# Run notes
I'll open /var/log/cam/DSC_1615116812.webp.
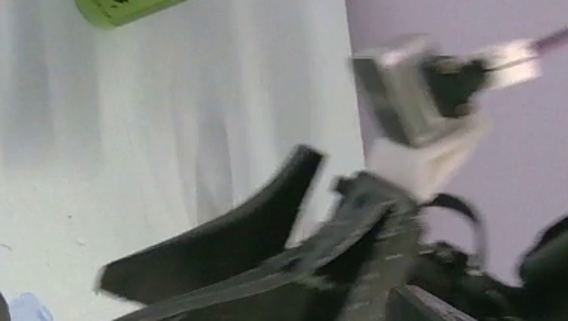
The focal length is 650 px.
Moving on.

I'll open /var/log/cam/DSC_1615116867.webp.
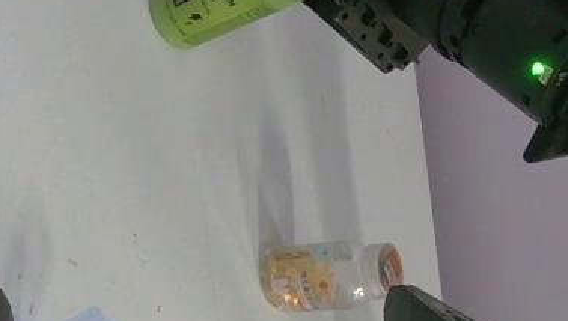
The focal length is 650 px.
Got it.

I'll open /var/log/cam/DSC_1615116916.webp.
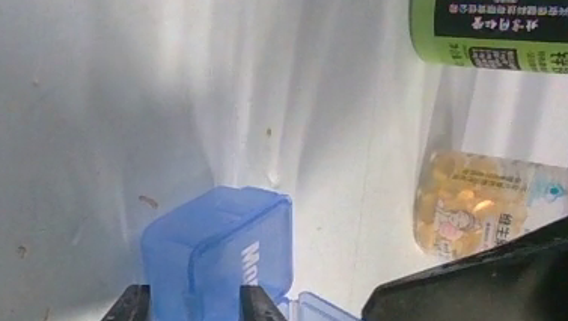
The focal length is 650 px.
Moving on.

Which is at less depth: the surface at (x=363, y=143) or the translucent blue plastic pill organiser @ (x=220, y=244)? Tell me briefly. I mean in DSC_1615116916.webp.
Closer: the translucent blue plastic pill organiser @ (x=220, y=244)
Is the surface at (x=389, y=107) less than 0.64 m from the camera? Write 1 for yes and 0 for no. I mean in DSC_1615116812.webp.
1
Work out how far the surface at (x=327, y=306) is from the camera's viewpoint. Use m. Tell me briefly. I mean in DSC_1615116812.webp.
It's roughly 0.23 m from the lens.
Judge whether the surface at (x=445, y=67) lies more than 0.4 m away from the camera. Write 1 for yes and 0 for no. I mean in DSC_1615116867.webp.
1
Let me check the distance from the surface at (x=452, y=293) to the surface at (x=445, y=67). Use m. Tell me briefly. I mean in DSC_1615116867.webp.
Estimated: 0.30 m.
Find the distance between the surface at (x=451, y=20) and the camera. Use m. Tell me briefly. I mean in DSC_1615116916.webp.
About 0.25 m from the camera.
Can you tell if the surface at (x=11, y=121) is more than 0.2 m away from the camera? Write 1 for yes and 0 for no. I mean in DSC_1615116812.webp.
1
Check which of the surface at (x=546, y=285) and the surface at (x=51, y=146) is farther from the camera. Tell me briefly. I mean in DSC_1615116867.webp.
The surface at (x=546, y=285), I'd say.
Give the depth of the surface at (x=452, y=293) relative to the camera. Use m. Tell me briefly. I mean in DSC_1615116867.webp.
Roughly 0.86 m.
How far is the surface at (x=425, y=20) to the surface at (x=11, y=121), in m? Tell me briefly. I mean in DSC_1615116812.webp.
Just about 0.65 m.
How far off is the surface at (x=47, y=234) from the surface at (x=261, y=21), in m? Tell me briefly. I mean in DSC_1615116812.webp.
About 0.35 m.
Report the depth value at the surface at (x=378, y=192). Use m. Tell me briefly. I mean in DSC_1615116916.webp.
Roughly 0.27 m from the viewpoint.
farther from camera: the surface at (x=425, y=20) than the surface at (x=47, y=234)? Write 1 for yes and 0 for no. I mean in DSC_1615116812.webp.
1
